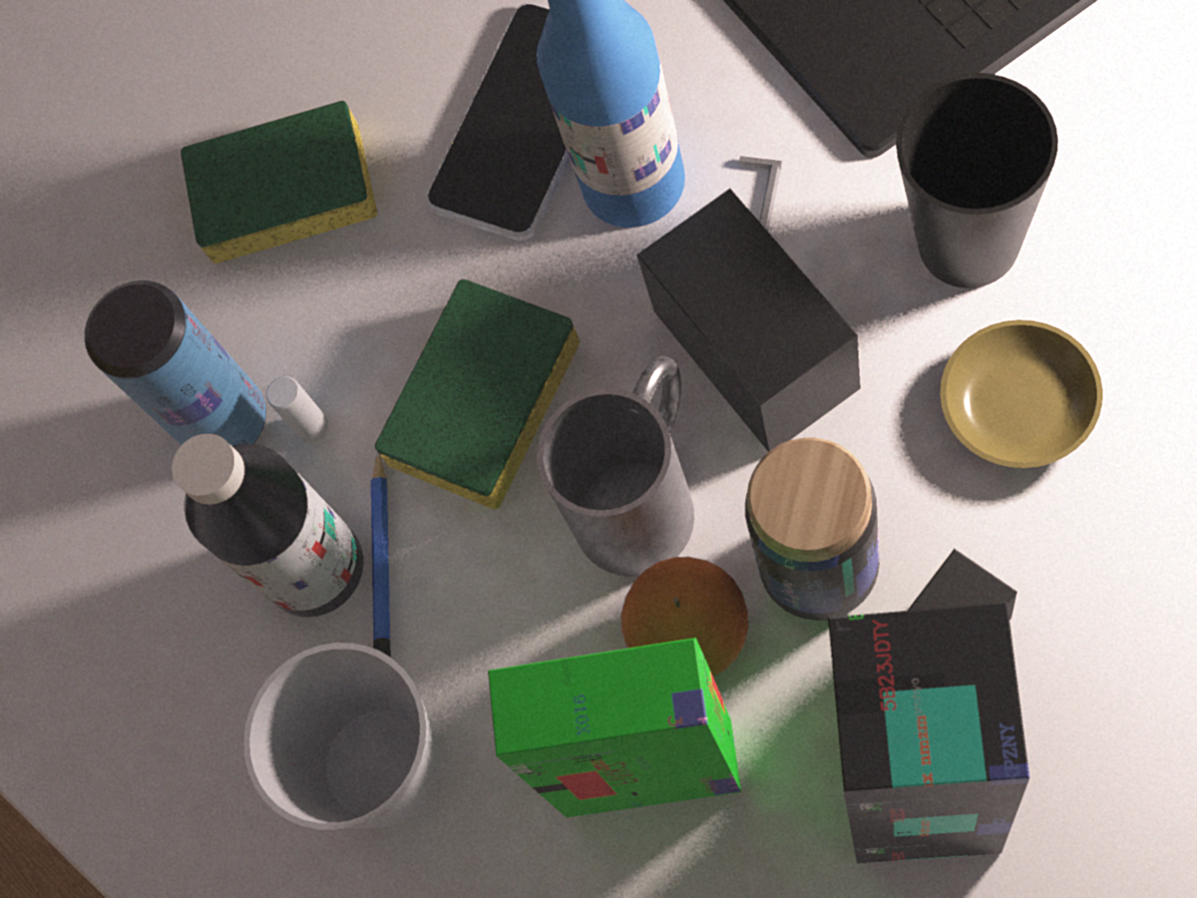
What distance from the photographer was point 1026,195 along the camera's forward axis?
0.892 meters

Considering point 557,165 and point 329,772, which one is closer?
point 329,772

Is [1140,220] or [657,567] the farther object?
[1140,220]

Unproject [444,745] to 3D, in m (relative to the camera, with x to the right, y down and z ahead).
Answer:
(-0.080, 0.154, 0.960)

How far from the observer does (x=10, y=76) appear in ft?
3.758

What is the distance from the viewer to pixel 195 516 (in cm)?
87.7

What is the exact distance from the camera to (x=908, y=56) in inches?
40.95

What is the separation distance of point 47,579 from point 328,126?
301 millimetres

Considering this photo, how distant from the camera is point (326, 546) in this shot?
3.081 feet

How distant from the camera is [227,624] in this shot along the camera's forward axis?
3.284 ft

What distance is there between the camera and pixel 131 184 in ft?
3.626

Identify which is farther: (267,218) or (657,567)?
(267,218)

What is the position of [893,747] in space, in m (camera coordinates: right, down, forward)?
(0.113, 0.114, 0.708)

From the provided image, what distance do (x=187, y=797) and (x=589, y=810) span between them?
21.7cm

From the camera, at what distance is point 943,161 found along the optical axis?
3.204 feet

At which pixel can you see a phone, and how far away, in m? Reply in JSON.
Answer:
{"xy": [505, 142], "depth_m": 1.066}

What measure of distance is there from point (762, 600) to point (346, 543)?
0.220 m

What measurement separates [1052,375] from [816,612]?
0.182m

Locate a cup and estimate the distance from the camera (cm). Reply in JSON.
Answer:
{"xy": [975, 167], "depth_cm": 98.6}
